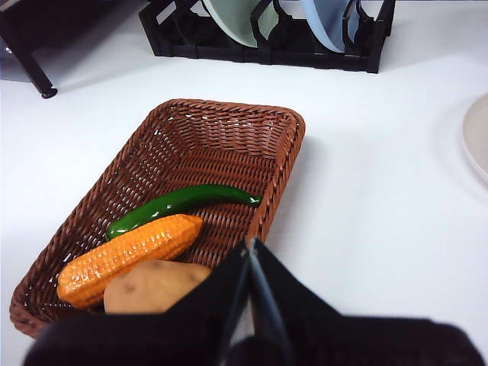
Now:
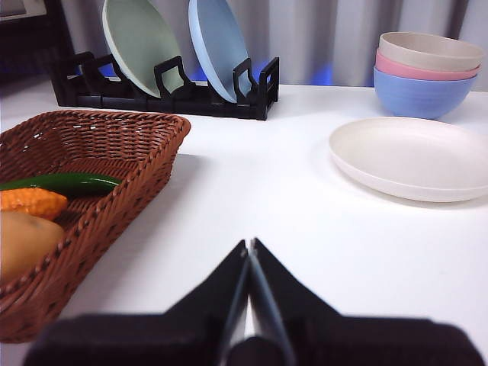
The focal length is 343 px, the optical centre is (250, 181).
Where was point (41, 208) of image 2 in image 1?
[186, 237]
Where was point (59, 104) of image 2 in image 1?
[155, 54]
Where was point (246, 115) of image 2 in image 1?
[355, 66]
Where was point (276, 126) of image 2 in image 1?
[391, 81]
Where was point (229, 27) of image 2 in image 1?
out of view
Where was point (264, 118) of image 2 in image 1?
[377, 70]
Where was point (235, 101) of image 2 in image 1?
[342, 51]
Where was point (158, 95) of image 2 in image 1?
[255, 45]
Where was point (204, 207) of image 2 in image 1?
[322, 215]
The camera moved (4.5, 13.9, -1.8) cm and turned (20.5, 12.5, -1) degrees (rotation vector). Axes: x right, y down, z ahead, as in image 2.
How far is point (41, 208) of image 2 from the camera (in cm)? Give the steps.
In image 1: (186, 237)
Lens distortion: small
Without the rotation = (186, 237) rotated by (-20.5, -12.5, 1) degrees = (85, 386)
Parallax in y = 386 − 208 = 178 px
Pixels from centre = 386 − 181 = 205 px
Depth = (focal length × move down − pixels from centre × move ahead) / parallax = (343 × 13.9 − 205 × (-1.8)) / 178 = (4767.7 − (-369)) / 178 = 5136.7 / 178 = 28.9 cm
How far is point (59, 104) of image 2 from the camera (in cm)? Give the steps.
In image 1: (155, 54)
Lens distortion: small
Without the rotation = (155, 54) rotated by (-20.5, -12.5, 1) degrees = (78, 175)
Parallax in y = 175 − 104 = 71 px
Pixels from centre = 175 − 181 = -6 px
Depth = (focal length × move down − pixels from centre × move ahead) / parallax = (343 × 13.9 − (-6) × (-1.8)) / 71 = (4767.7 − 10.8) / 71 = 4756.9 / 71 = 67.0 cm
